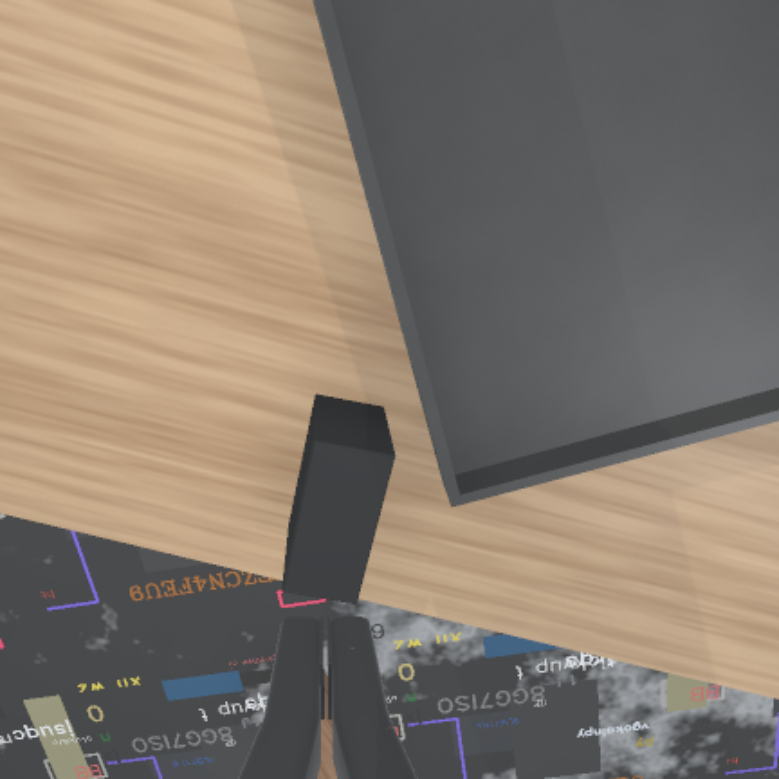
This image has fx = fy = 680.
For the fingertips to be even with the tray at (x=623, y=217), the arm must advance 116 millimetres.
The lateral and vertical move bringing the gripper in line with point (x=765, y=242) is 158 millimetres to the right and 83 millimetres up.
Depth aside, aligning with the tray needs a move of 106 millimetres to the right and 92 millimetres up.
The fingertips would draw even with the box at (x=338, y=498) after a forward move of 69 millimetres.
